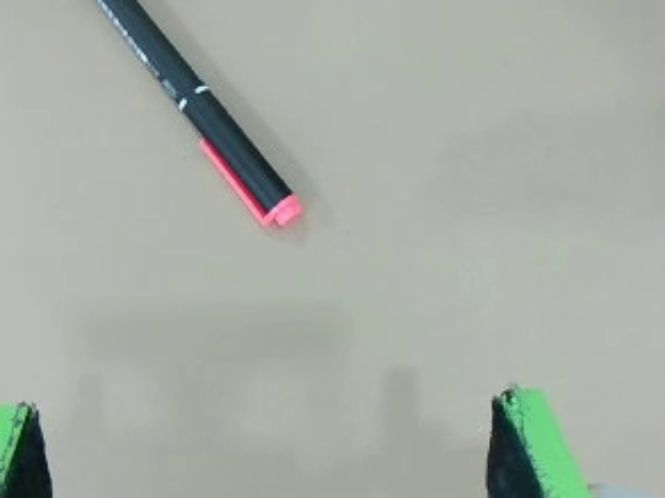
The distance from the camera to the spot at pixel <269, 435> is 24.6 cm.
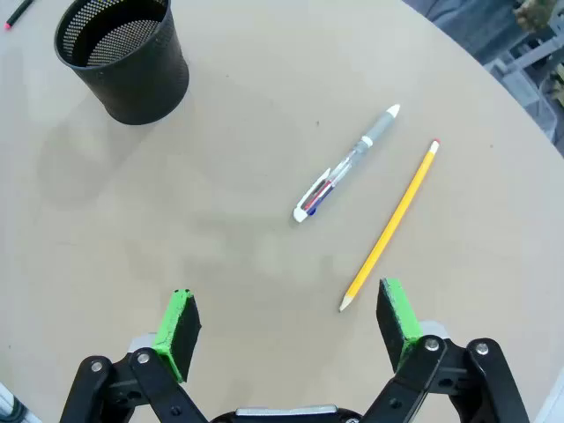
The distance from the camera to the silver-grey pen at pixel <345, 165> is 25.9 cm.
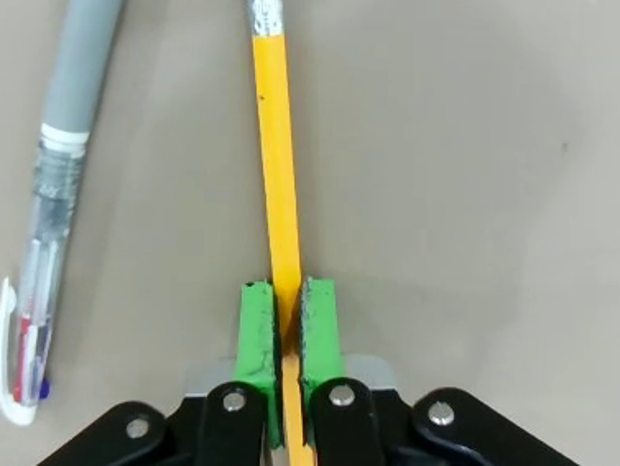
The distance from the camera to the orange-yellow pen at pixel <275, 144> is 13.1 cm.
